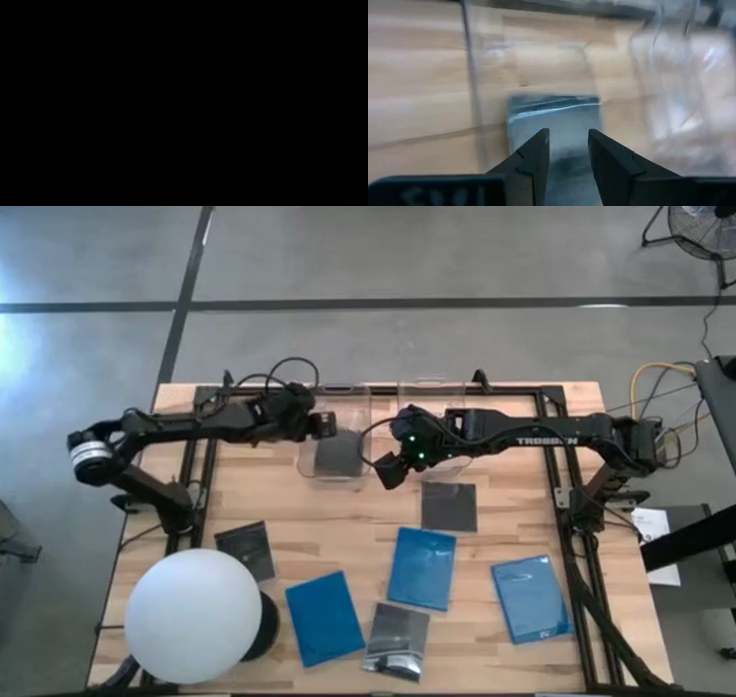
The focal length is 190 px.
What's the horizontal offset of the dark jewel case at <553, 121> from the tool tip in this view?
0.011 metres to the left
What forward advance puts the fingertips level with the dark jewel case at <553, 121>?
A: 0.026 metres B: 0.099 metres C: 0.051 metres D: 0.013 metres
B: 0.099 metres
